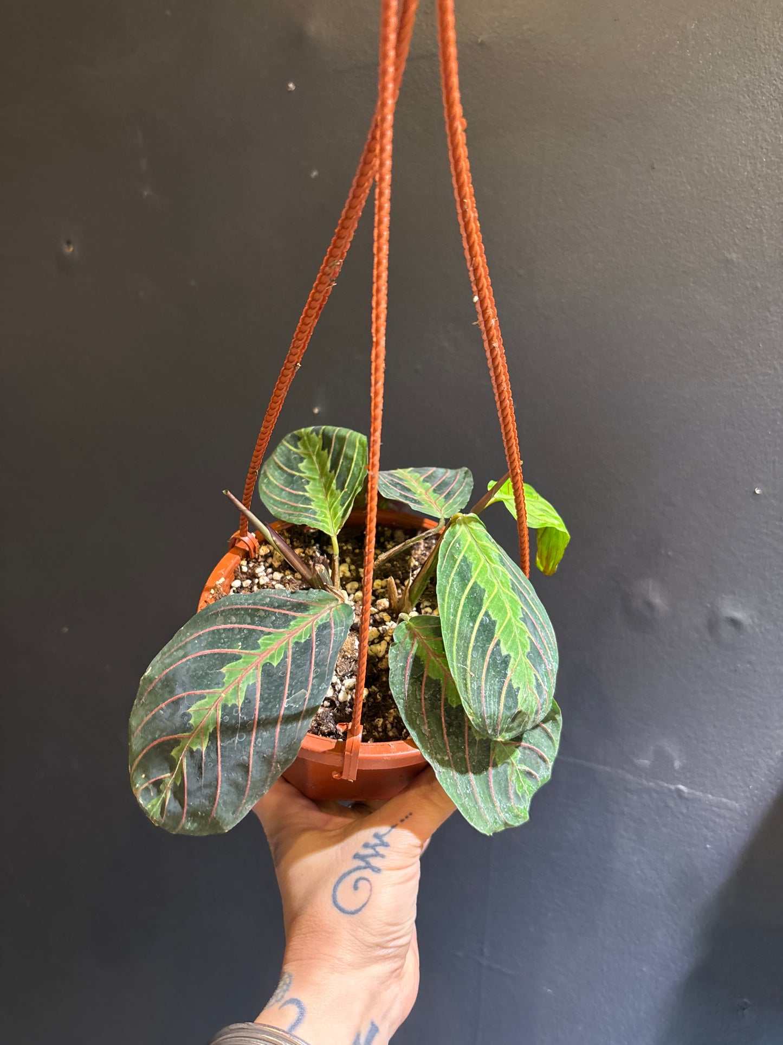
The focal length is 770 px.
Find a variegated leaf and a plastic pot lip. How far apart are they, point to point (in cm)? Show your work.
Variegated leaf: pixel (232, 705), depth ≈ 30.7 cm
Plastic pot lip: pixel (311, 740), depth ≈ 33.2 cm
Difference in the image plane ≈ 3.6 cm
Depth difference = 33.2 - 30.7 = 2.5 cm
Total distance = sqrt(difference in the image plane^2 + depth difference^2) = sqrt(3.6^2 + 2.5^2) = 4.4 cm
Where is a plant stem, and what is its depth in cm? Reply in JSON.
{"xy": [279, 544], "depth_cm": 36.5}
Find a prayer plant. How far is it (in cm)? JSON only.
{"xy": [298, 643], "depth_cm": 31.9}
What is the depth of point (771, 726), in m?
0.538
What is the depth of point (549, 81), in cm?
50.5
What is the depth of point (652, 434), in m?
0.538
